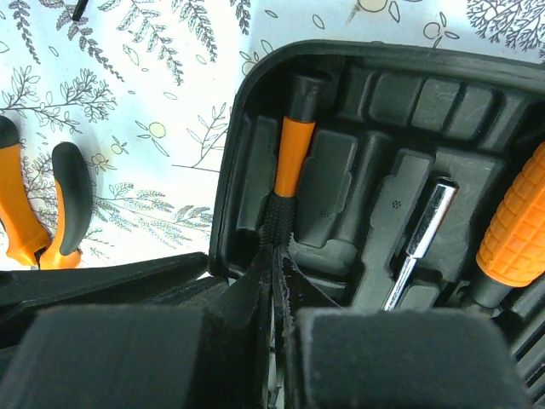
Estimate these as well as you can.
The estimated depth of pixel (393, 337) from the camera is 0.032 m.
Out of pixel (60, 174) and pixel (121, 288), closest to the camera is pixel (121, 288).
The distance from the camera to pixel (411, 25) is 0.119 m.
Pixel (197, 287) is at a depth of 0.141 m.
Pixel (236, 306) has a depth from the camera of 0.078 m.
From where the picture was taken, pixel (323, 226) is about 0.139 m away.
